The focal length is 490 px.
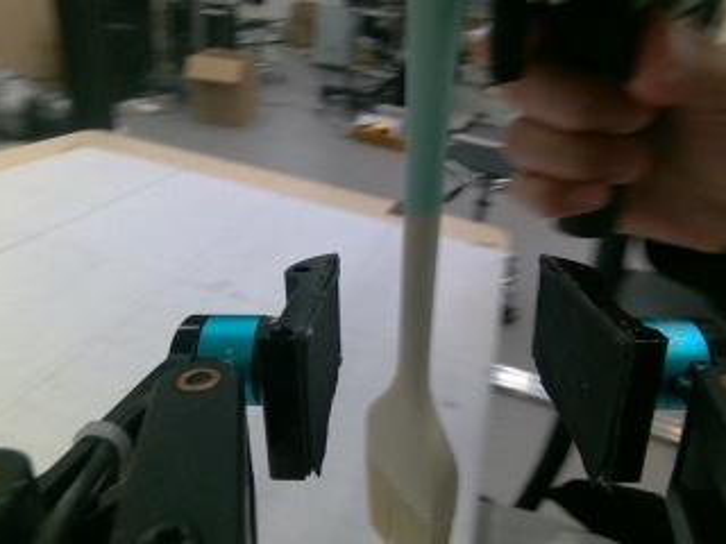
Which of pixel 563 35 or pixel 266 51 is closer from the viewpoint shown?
pixel 563 35

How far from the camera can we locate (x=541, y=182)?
0.17m

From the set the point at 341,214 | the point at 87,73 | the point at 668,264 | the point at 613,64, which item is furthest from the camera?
the point at 87,73

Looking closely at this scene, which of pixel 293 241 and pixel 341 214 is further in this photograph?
pixel 341 214

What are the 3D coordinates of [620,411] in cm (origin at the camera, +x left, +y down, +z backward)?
(-3.8, 2.1, -7.1)

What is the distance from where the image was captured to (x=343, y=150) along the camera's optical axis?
2.76 metres

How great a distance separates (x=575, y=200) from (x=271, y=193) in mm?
427

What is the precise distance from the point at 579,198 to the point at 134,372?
0.26m

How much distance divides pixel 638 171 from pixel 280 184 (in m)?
0.48

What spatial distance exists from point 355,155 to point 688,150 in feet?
8.58

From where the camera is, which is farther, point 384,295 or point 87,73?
point 87,73

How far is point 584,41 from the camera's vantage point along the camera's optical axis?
0.482ft

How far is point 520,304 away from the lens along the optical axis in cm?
161.6

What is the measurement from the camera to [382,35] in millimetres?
4240

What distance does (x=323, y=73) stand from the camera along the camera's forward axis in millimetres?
4529

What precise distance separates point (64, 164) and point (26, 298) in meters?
0.26

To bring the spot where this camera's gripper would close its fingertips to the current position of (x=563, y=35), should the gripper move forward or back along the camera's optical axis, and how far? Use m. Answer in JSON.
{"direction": "forward", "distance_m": 0.040}

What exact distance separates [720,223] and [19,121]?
8.533 ft

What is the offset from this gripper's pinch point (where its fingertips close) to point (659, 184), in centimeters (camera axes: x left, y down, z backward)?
(-9.3, -4.0, -6.2)

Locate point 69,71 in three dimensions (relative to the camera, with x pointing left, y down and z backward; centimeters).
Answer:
(74.2, -50.8, -127.9)

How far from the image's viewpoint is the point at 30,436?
0.820ft

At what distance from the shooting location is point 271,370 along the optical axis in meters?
0.07

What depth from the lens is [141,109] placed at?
2.90 metres

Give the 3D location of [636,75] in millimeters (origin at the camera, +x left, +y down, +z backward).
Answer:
(-78, -56, -135)

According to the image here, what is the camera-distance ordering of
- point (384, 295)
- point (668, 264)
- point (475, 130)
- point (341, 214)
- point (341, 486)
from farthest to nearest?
point (475, 130) → point (341, 214) → point (384, 295) → point (341, 486) → point (668, 264)

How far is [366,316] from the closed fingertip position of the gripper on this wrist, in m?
0.26

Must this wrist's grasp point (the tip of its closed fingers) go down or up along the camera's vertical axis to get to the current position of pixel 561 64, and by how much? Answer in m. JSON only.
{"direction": "up", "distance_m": 0.073}
